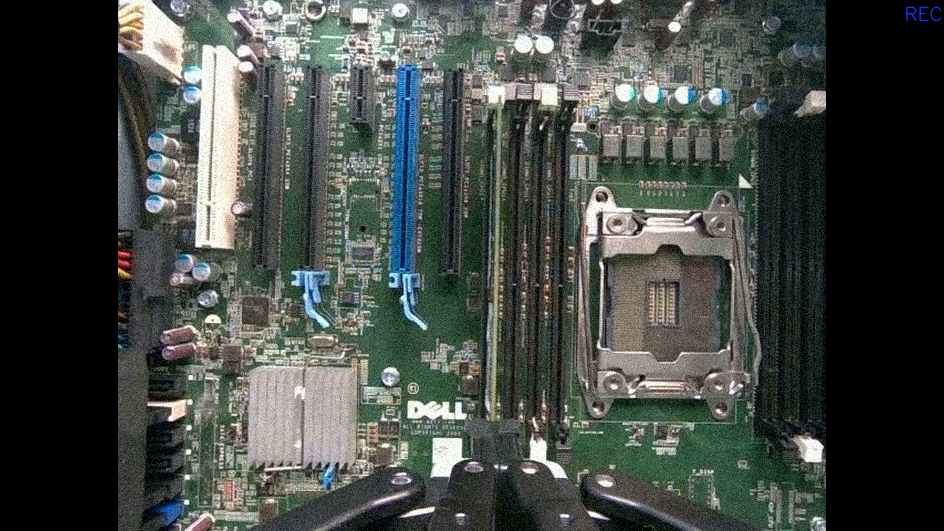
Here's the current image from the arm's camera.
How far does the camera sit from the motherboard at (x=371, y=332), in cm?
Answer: Roughly 19.5 centimetres.
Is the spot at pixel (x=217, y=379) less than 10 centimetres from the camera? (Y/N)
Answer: N.
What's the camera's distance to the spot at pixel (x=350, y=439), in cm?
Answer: Roughly 18.9 centimetres.
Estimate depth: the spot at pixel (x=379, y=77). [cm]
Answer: Roughly 19.7 centimetres.
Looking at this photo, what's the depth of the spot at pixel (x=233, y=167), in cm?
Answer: Roughly 19.1 centimetres.
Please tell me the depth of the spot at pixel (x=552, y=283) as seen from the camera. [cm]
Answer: Roughly 19.4 centimetres.
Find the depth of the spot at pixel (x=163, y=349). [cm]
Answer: Roughly 18.4 centimetres.
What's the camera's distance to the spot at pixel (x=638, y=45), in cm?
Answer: Roughly 19.9 centimetres.
